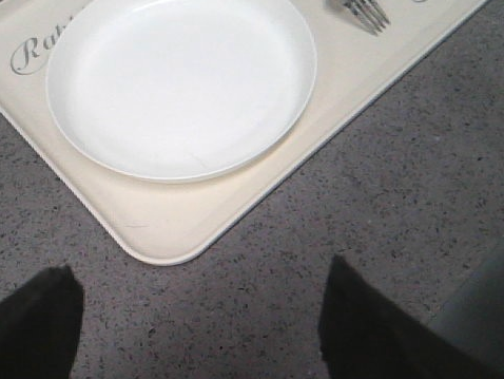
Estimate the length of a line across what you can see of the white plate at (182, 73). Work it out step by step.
Real span ≈ 18.3 cm
Edges: (48, 94), (315, 56)
Span in the image = √((315 − 48)² + (94 − 56)²) = 270 px
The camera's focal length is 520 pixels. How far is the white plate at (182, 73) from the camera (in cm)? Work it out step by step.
Distance from the camera = focal length × real span / span in the image = 520 × 18.3 / 270 = 35.2 cm
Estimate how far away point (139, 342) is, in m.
0.284
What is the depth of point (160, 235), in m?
0.312
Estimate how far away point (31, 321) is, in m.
0.092
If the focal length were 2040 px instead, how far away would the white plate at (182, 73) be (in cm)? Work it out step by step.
Distance from the camera = focal length × real span / span in the image = 2040 × 18.3 / 270 = 138.3 cm
